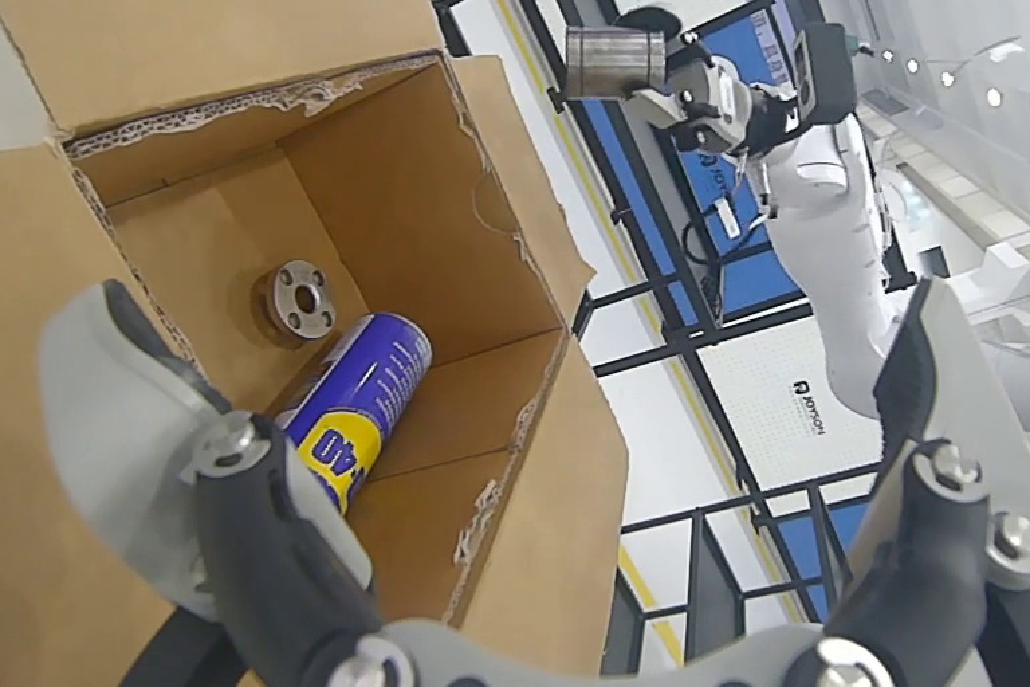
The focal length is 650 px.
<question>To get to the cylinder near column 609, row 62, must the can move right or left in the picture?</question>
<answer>right</answer>
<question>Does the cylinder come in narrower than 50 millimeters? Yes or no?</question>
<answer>no</answer>
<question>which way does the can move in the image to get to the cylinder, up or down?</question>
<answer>up</answer>
